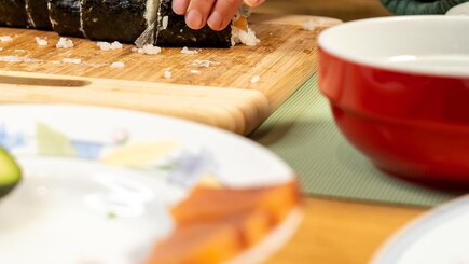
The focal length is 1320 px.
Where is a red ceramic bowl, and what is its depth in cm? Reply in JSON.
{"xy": [403, 94], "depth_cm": 67.0}
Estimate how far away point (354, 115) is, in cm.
69.6
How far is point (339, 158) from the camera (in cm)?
74.3
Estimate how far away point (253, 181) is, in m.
0.61
